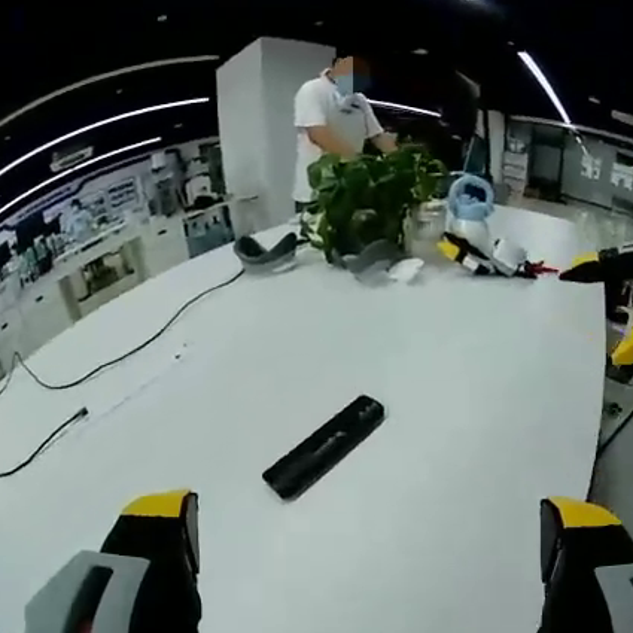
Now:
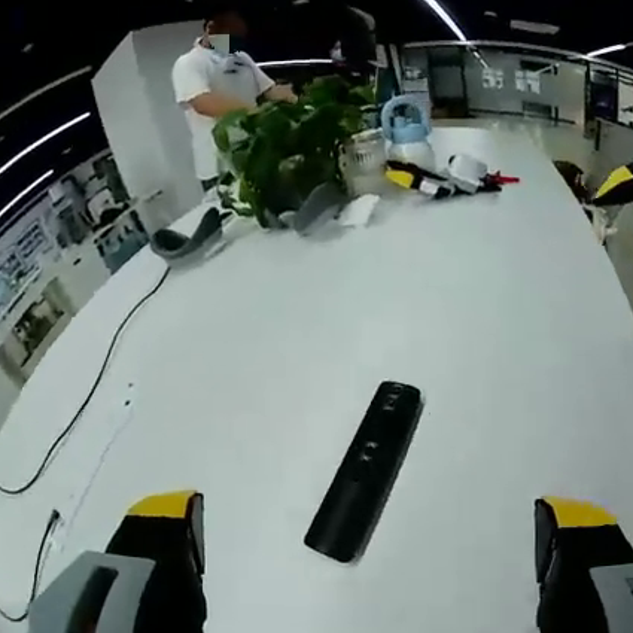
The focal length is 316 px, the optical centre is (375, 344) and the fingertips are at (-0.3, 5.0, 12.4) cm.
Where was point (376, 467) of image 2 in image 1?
[333, 447]
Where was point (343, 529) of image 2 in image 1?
[295, 480]
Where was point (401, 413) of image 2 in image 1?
[366, 418]
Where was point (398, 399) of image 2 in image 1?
[367, 409]
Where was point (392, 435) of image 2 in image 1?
[353, 431]
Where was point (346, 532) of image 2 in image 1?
[296, 482]
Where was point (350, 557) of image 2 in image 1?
[289, 496]
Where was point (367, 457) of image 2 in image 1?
[330, 440]
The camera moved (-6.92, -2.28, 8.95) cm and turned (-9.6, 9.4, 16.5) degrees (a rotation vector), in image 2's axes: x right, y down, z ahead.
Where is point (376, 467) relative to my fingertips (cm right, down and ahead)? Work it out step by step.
Same point in image 1: (333, 447)
Lens distortion: small
Without the rotation = (333, 447) rotated by (9.6, -9.4, -16.5) degrees = (306, 408)
Disparity in x = 306 - 376 = -70 px
Pixels from centre = 306 - 375 = -69 px
Depth = (focal length * move right - pixels from centre * move ahead) / disparity = (316 * (-6.92) - (-69) * 8.95) / (-70) = (-2186.72 - (-617.55)) / (-70) = -1569.17 / (-70) = 22.4 cm
Right of the camera ≈ 0.0 cm
Down from the camera ≈ 9.2 cm
From the fingertips = (right, down, depth) - fingertips = (0.0, 9.2, 22.4) - (-0.3, 5.0, 12.4) = (0.3, 4.2, 10.0) cm
Between the fingers? no
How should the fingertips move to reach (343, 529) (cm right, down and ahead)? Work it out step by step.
Same point in image 1: (295, 480)
Lens distortion: too large to triangulate
Depth by eye ≈ 18.6 cm
Right of the camera ≈ -2.2 cm
Down from the camera ≈ 12.5 cm
From the fingertips = (right, down, depth) - fingertips = (-2.2, 12.5, 18.6) - (-0.3, 5.0, 12.4) = (-1.9, 7.5, 6.2) cm
Between the fingers? no
